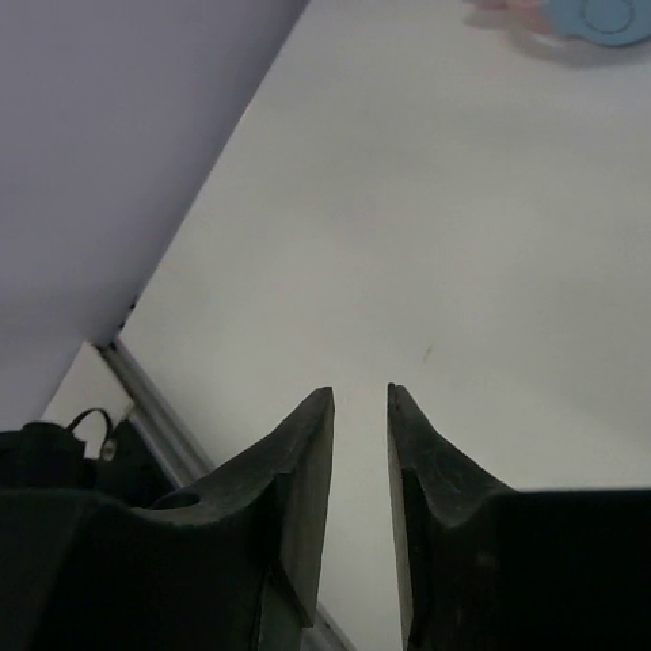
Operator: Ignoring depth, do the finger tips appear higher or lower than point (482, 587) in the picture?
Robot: Higher.
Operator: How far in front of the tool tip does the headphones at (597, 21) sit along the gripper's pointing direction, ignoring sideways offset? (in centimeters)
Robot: ~28.9 cm.
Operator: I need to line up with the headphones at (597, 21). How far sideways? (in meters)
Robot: Right 0.147 m.
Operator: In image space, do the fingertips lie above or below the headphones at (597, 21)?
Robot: Below.
